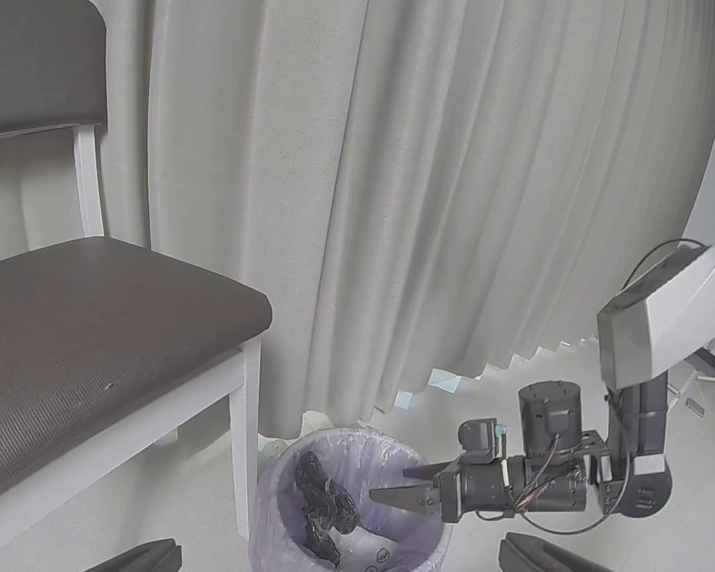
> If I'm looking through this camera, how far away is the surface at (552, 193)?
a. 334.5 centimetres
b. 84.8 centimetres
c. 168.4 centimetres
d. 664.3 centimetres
b
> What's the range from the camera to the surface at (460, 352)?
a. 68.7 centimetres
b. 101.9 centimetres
b
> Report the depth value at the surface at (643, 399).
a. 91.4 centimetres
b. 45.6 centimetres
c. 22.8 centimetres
c
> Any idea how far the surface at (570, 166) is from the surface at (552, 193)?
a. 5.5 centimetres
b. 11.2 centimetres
b
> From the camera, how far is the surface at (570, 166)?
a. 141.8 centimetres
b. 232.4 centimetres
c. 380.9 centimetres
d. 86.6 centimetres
d
